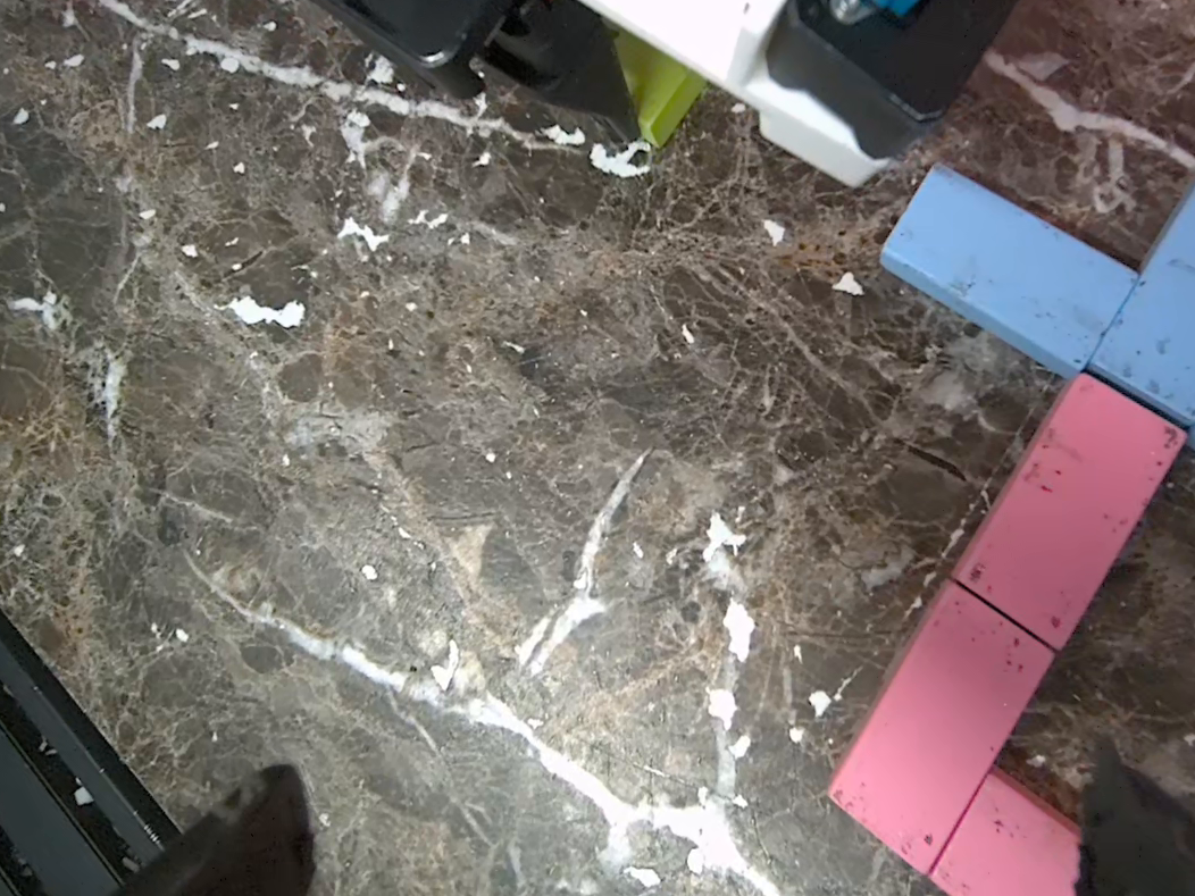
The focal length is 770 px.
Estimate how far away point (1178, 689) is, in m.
0.195
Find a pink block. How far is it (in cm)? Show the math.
Position in the image: (967, 670)
Opposite edges: (874, 833), (1000, 616)
Apparent size = √((1000 − 874)² + (833 − 616)²) = 251 px
Real size ≈ 5.9 cm
Depth = focal length × real size / apparent size = 770 × 5.9 / 251 = 18.1 cm
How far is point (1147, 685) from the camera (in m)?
0.196
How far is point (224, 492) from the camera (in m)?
0.264
